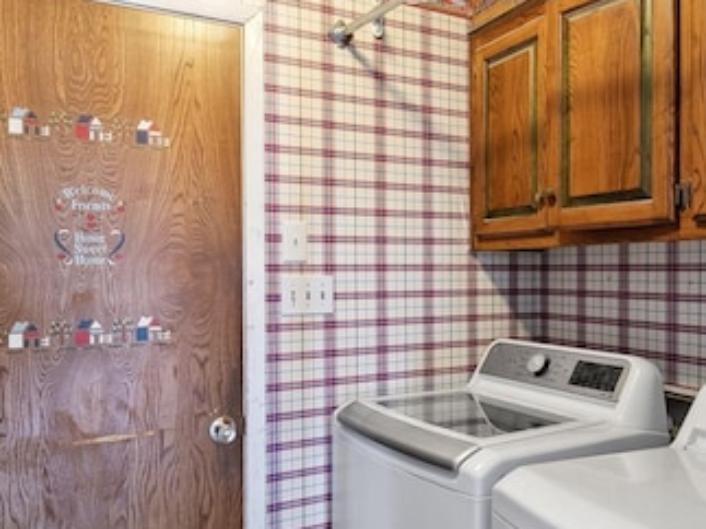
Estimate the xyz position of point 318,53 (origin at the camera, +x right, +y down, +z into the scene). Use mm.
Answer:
(-96, -629, 1861)

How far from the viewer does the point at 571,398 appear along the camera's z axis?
1564mm

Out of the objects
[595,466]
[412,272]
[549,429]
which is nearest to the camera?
[595,466]

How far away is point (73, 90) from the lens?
159 cm

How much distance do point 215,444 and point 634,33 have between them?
149 cm

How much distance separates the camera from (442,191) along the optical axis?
6.71ft

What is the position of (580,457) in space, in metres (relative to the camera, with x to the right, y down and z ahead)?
(0.49, 0.41, 1.26)

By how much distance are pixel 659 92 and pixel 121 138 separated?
4.28 ft

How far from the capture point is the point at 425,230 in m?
2.02

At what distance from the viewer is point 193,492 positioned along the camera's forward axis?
1.68 meters

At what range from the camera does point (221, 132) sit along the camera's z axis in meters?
1.73

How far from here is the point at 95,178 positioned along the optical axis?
1595mm

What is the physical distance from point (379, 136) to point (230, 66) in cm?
49

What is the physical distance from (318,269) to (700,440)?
109 centimetres

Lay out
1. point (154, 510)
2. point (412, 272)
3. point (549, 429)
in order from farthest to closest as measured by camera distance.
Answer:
point (412, 272)
point (154, 510)
point (549, 429)

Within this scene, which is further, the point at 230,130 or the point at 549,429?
the point at 230,130

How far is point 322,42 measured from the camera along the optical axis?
1.86 metres

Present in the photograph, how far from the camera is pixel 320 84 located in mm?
1860

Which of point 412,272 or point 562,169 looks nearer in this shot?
point 562,169

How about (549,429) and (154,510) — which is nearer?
(549,429)

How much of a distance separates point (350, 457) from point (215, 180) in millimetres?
840

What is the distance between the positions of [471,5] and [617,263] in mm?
998

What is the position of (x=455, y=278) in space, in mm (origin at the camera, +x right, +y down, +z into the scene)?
(357, 48, 2070)
